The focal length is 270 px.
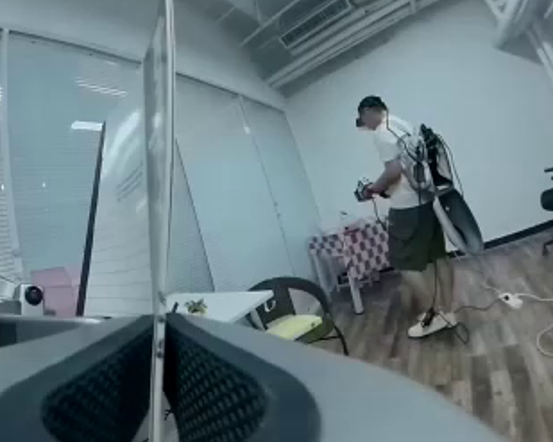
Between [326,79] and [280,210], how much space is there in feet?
6.409

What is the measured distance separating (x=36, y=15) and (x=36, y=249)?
136.3cm

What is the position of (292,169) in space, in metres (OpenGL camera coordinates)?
(0.194, 0.579, -3.144)

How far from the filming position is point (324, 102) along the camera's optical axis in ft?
11.168

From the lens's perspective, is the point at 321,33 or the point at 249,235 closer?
the point at 249,235

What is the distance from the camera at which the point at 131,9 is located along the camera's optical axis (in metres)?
1.505

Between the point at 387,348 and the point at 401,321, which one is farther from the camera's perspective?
the point at 401,321

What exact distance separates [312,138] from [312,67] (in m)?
0.887

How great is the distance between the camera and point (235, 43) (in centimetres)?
283.6

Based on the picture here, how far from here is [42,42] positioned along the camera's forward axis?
87.9cm

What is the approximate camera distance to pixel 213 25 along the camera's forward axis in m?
2.528

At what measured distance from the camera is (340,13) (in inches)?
100.63

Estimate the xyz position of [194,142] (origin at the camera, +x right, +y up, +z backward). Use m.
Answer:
(-0.552, 0.554, -1.788)

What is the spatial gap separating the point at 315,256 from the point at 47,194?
8.274 feet

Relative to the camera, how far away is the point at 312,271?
293.7 centimetres

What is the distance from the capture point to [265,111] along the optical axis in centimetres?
299.2

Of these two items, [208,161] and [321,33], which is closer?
[208,161]

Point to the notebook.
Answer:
(160, 179)
